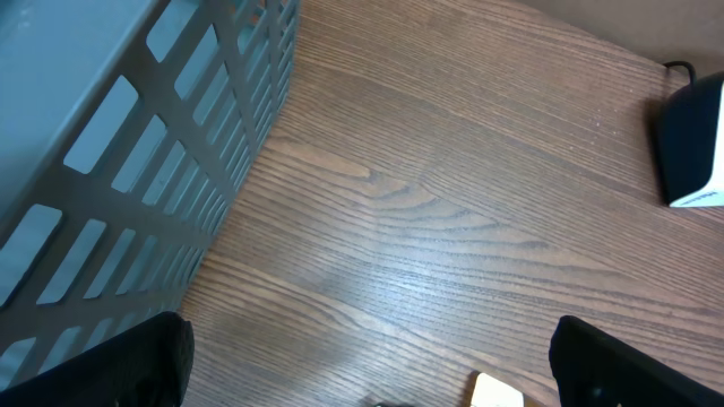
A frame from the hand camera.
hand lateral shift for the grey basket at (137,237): Left by 90mm.
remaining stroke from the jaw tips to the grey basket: 56mm.
